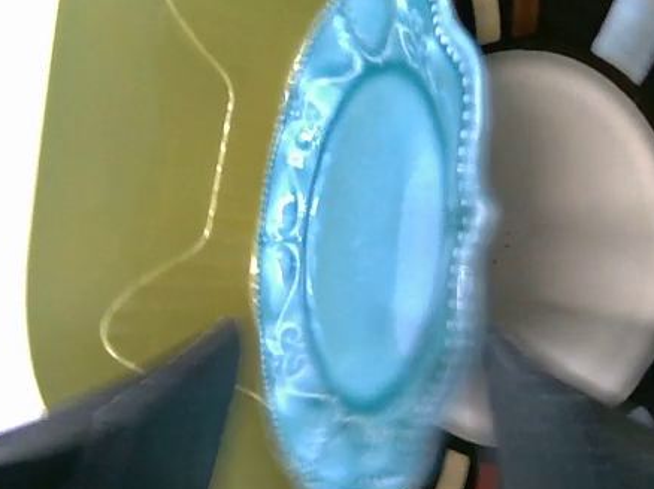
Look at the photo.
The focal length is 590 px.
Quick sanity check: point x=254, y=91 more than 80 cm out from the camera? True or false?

false

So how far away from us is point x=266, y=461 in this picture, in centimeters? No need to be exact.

Looks like 29 cm.

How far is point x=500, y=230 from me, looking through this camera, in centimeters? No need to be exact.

Point x=500, y=230 sits about 24 cm away.

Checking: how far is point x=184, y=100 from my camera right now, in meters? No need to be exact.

0.37 m or so.

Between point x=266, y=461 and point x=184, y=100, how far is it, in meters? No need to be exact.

About 0.22 m apart.

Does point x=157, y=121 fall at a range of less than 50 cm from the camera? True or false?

true

